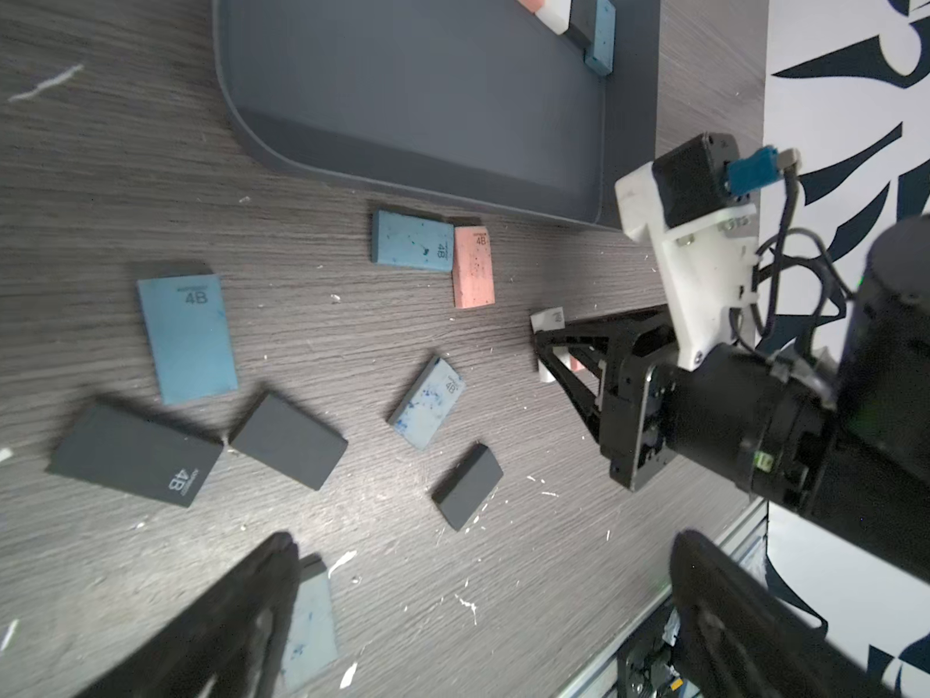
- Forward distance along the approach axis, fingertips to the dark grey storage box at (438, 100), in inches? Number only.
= 7
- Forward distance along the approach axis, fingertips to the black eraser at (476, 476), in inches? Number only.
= 5
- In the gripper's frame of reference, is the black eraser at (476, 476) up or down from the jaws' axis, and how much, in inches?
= 4 down
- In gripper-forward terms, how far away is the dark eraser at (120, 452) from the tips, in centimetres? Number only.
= 4
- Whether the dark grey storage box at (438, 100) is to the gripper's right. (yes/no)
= no
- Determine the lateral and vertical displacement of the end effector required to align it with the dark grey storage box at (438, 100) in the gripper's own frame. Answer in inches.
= 1 left, 4 up
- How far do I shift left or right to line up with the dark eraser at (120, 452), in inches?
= 5 left
